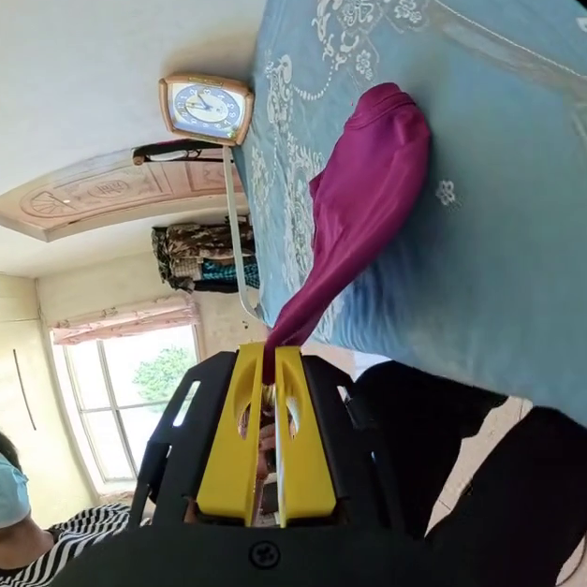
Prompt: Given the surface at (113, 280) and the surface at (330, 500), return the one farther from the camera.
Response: The more distant is the surface at (113, 280).

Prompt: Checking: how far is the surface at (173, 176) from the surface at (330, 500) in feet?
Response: Close to 7.5 feet.

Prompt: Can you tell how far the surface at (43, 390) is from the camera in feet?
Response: The depth is 8.4 feet.

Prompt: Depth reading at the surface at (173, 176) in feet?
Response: 6.2 feet from the camera.

